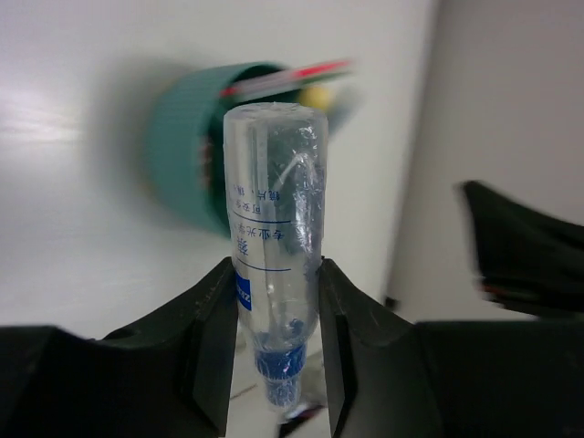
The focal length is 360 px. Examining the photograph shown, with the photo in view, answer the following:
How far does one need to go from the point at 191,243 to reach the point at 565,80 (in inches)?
27.67

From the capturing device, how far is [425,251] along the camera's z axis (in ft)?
2.62

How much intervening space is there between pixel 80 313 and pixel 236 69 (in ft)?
0.76

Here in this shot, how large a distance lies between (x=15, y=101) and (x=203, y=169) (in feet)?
0.42

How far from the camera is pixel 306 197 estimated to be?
11.4 cm

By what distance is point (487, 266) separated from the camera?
294 millimetres

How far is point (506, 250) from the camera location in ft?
0.92

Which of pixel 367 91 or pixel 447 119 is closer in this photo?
pixel 367 91

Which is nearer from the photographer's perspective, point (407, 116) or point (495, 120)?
point (495, 120)

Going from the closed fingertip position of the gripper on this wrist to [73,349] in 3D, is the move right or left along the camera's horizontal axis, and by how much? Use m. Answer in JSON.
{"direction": "left", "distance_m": 0.019}

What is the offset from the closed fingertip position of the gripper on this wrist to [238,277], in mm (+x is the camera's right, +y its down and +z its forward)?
(-14, 3, -20)

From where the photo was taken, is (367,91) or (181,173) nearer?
(181,173)

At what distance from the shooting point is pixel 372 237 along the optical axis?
73.9cm

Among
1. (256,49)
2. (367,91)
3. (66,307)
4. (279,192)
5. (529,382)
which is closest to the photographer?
(529,382)

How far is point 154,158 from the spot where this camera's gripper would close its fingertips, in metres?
0.16

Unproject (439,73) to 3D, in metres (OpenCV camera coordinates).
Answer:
(0.310, -0.314, 0.765)

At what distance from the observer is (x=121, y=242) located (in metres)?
0.31

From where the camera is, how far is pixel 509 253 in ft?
0.92

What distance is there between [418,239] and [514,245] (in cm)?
54.2

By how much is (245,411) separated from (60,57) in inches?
18.32

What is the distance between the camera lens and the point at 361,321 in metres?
0.08

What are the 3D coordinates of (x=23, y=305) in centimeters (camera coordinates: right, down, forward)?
(-19.9, 6.3, 25.9)

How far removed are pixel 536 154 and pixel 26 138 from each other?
2.515 feet

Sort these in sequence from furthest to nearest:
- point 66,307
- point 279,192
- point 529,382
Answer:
point 66,307, point 279,192, point 529,382

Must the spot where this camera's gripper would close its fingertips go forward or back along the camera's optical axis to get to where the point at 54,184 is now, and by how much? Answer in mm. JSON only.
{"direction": "forward", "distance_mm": 111}

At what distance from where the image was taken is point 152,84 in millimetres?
306

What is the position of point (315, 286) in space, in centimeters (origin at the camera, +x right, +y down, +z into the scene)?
(0.7, 2.5, 13.4)
